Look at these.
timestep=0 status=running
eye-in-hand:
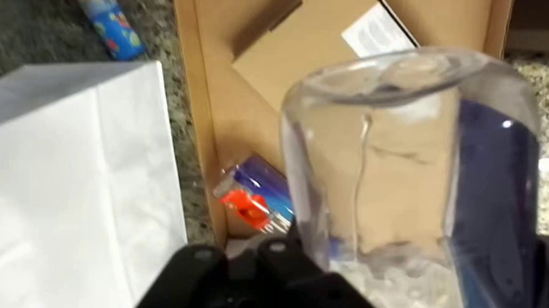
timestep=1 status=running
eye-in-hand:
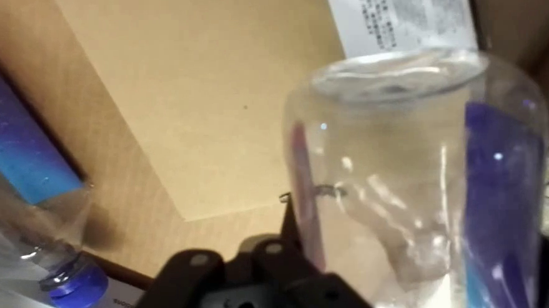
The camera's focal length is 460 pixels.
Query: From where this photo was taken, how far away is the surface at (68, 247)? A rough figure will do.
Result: 268 mm, roughly.
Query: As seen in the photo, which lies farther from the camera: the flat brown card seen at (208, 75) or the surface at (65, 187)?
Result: Farther: the surface at (65, 187)
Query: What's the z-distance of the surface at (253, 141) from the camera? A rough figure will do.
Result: Its depth is about 218 mm.
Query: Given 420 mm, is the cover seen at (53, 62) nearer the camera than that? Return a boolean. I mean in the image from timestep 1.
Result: True
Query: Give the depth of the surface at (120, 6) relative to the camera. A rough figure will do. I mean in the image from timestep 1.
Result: It's about 199 mm away.
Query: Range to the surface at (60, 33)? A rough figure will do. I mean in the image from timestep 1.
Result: Depth: 242 mm.
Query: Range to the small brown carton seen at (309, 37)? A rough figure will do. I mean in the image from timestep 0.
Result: Close to 482 mm.
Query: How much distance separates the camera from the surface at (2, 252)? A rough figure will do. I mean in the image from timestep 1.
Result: Its depth is about 241 mm.
